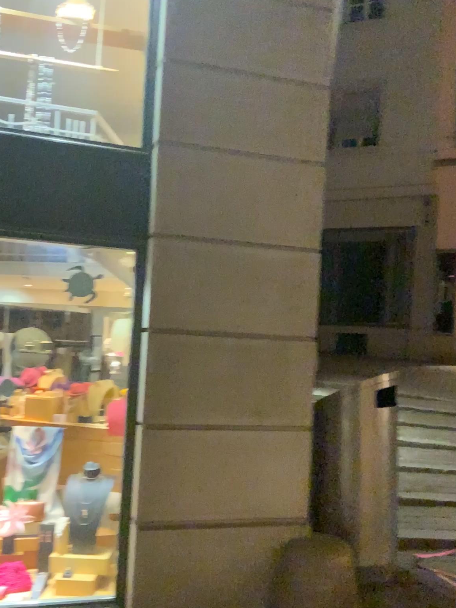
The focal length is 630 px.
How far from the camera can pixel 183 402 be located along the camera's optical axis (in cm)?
315

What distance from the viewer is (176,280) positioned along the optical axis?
317 centimetres

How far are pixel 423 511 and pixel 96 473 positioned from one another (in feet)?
7.84

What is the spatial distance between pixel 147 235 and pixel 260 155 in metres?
0.73

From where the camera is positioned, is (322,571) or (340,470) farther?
(340,470)

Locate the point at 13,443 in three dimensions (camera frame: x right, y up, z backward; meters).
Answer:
(-1.30, -0.85, -3.84)

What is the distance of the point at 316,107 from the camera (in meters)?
3.41

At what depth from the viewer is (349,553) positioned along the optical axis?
138 inches

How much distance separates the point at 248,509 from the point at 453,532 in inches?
68.7

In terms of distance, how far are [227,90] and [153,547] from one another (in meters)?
2.33

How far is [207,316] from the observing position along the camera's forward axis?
3203mm

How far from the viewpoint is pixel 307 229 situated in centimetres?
335

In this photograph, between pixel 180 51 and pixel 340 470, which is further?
pixel 340 470

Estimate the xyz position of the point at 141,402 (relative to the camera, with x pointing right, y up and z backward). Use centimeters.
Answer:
(-42, -48, -310)

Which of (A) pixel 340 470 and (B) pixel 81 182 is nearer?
(B) pixel 81 182

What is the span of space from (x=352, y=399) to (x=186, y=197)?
4.78ft

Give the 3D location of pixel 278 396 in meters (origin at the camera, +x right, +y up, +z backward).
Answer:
(0.26, -0.48, -3.29)

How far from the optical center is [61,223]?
3169 mm

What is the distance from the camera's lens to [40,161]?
3139mm

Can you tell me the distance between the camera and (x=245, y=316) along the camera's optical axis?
128 inches

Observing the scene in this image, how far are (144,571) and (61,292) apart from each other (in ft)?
4.71
